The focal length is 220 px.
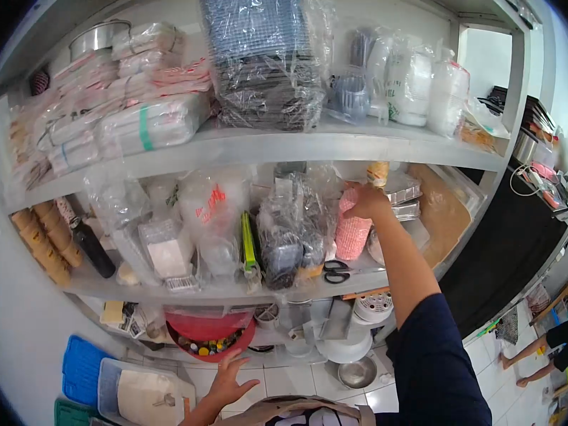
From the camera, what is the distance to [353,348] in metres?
1.080

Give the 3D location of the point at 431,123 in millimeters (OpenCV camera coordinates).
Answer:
(303, -191, 351)

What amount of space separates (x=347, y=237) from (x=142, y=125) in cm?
54.4

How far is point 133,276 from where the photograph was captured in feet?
1.651

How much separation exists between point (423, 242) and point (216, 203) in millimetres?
628

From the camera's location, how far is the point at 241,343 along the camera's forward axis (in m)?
0.692

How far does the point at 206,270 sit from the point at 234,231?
0.131m

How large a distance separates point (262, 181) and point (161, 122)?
0.454 metres

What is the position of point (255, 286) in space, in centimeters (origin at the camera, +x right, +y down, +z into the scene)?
(-7.4, 18.6, 52.8)

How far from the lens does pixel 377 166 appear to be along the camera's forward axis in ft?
1.830

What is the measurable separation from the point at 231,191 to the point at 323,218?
0.850 ft

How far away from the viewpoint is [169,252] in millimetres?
455

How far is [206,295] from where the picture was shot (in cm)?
55.4

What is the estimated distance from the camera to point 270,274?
0.502 meters

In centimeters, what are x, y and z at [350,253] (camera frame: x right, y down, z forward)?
(19.5, 12.0, 61.4)

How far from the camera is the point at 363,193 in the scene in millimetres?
489

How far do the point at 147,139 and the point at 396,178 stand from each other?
0.625 metres

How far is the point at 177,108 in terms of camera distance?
0.237m
